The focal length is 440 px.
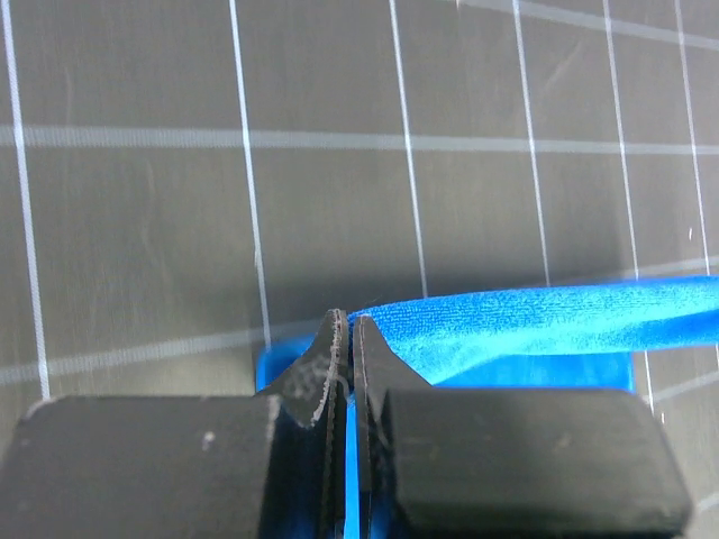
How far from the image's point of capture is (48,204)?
0.20 metres

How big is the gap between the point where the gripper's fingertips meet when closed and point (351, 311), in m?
0.12

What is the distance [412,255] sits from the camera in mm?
284

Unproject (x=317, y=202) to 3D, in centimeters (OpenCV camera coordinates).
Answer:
(-2.5, -4.1, 25.9)

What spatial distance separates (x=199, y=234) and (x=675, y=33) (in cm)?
47.6

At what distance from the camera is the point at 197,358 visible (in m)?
0.23

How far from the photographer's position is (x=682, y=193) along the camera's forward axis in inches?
16.05

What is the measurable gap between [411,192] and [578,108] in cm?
17.9

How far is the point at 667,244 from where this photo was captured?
0.39m

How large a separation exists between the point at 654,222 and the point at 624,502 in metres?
0.44

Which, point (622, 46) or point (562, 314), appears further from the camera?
point (622, 46)

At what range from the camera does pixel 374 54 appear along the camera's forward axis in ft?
0.92

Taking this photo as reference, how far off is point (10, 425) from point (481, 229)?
0.28m

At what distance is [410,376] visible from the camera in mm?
91

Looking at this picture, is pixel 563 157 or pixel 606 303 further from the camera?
pixel 563 157

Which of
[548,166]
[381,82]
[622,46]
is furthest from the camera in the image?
[622,46]

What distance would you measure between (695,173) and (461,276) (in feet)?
0.97

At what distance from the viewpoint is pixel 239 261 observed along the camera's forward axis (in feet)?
0.78

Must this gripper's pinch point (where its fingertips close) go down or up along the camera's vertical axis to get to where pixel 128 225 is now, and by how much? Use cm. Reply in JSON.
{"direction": "up", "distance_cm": 4.1}

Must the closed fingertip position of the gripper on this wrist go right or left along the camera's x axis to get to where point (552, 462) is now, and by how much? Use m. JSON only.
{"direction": "right", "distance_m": 0.017}

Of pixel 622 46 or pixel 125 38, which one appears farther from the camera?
pixel 622 46

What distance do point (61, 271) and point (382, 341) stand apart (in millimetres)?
173

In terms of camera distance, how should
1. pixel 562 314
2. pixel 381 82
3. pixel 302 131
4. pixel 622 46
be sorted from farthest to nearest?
pixel 622 46 → pixel 381 82 → pixel 302 131 → pixel 562 314

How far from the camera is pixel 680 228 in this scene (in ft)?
1.32

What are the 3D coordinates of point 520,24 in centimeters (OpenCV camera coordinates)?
(12.3, -19.0, 33.5)

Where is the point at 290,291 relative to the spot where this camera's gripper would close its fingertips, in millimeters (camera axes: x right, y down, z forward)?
(-36, -7, 100)

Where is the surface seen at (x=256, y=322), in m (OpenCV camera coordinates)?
(-0.057, 0.028, 0.241)
